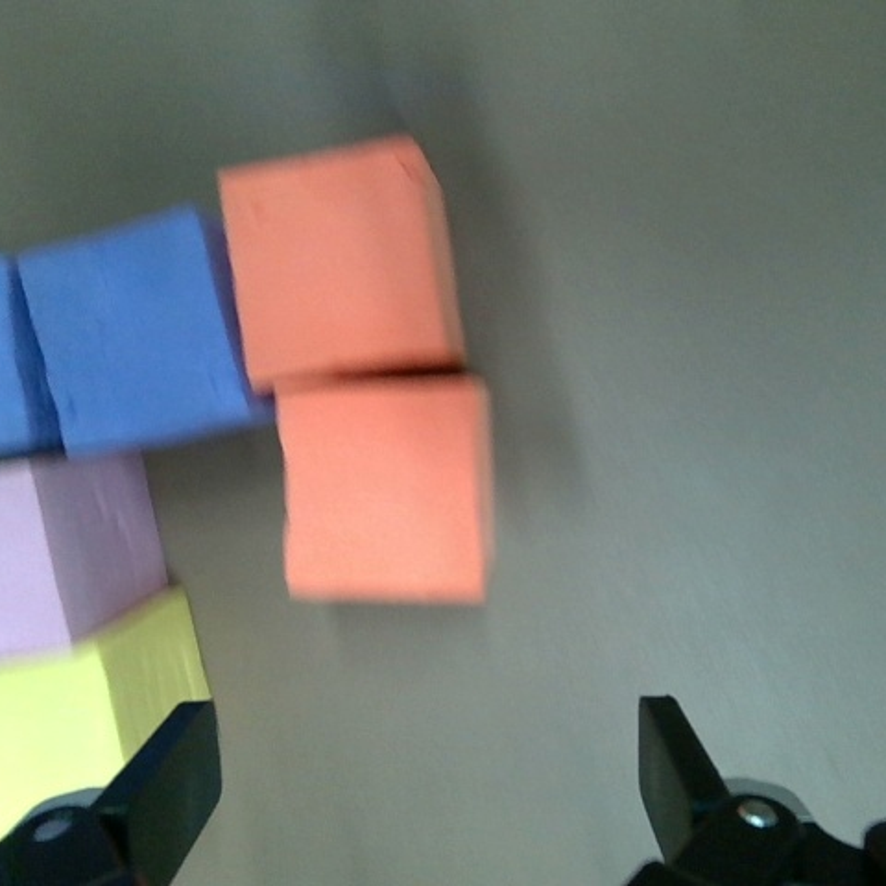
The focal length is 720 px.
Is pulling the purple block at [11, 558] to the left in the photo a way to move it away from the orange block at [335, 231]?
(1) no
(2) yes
2
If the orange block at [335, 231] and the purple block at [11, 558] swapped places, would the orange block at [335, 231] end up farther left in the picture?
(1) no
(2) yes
2
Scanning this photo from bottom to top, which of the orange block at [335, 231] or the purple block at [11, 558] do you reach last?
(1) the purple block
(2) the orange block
2
